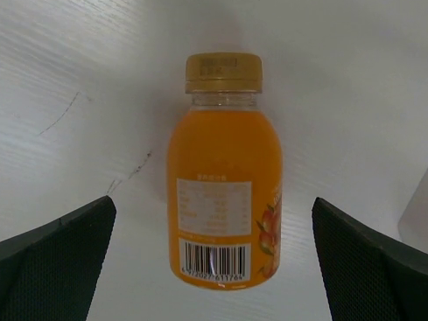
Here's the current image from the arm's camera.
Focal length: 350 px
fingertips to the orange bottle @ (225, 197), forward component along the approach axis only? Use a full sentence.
Ignoring sideways offset, the orange bottle @ (225, 197) is ahead of the fingertips along the gripper's pointing direction by 9 millimeters.
